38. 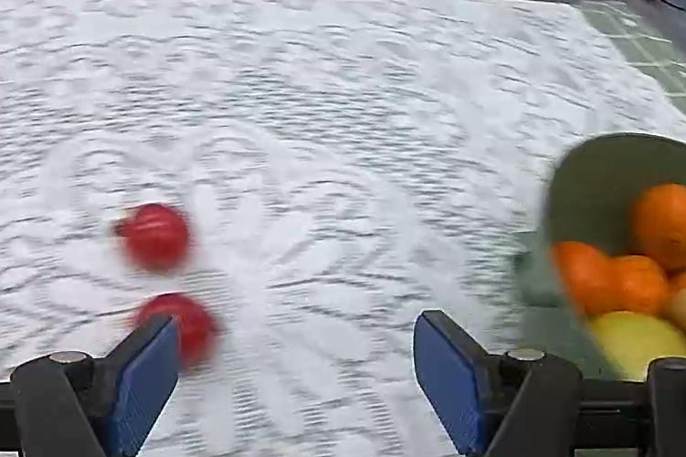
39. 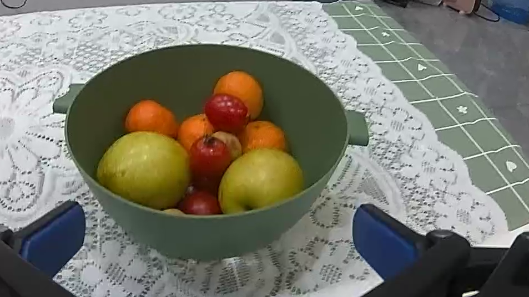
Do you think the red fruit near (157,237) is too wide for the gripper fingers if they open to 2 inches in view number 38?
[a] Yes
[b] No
[b] No
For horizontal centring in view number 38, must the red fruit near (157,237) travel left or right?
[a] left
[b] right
[b] right
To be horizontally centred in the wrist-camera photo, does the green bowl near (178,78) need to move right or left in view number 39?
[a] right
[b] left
[a] right
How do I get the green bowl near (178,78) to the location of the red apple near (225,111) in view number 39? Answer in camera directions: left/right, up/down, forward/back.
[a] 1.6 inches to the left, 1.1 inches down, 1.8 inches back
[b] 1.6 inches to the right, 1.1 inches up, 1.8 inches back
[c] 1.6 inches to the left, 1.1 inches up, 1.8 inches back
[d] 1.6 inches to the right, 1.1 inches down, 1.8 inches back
[d] 1.6 inches to the right, 1.1 inches down, 1.8 inches back
